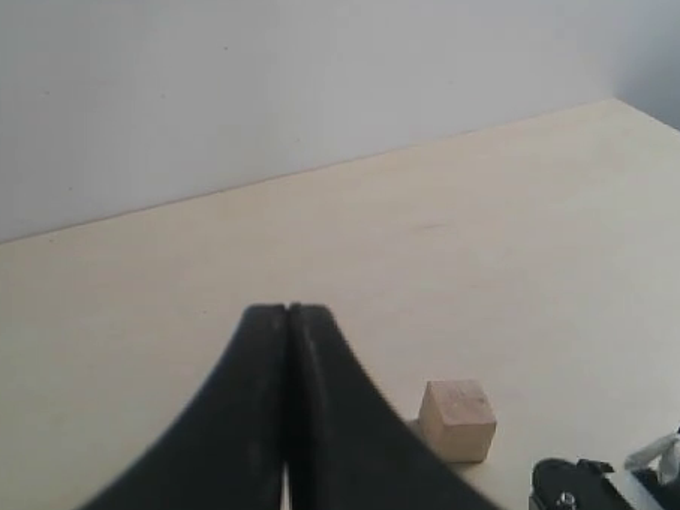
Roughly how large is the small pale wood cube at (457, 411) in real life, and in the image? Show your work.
Actual size ~ 5.3 cm
Endpoints: (457, 381), (457, 461)
Apparent size = 461 - 381 = 80 px
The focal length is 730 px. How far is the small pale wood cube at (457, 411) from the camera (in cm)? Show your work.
Distance = focal length * actual size / apparent size = 730 * 5.3 / 80 = 48.4 cm
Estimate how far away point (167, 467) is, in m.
0.072
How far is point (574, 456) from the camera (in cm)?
53.2
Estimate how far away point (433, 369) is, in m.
0.592
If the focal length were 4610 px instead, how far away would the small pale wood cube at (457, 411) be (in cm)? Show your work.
Distance = focal length * actual size / apparent size = 4610 * 5.3 / 80 = 305.4 cm
